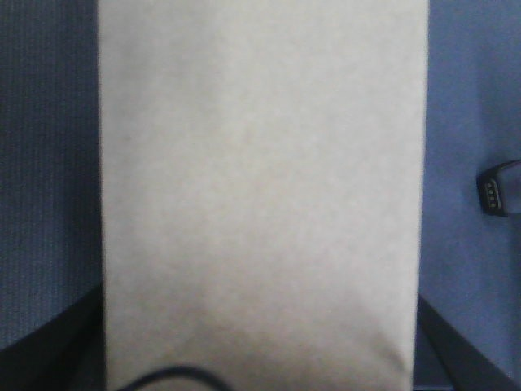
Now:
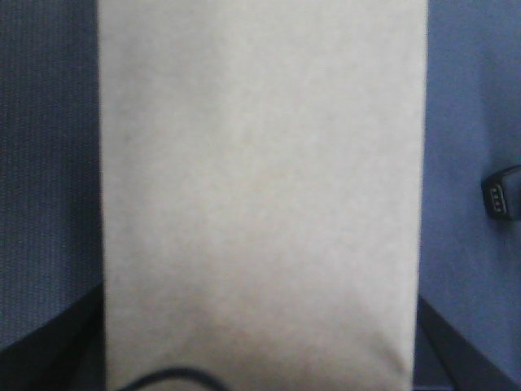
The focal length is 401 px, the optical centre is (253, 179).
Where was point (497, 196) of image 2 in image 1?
[492, 191]
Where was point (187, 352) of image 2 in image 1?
moved
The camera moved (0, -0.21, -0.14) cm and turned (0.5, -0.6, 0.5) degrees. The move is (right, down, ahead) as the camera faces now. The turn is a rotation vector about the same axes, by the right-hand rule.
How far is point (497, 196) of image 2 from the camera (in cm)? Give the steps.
In image 1: (492, 191)
Lens distortion: small
Corrected for the turn = (492, 191) rotated by (-0.5, 0.6, -0.5) degrees = (498, 192)
Disparity in y = 192 − 196 = -4 px, too small to triangulate
Depth ≈ 31.2 cm
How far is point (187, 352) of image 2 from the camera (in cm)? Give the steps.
In image 1: it moved, so can't triangulate
Depth ≈ 7.1 cm
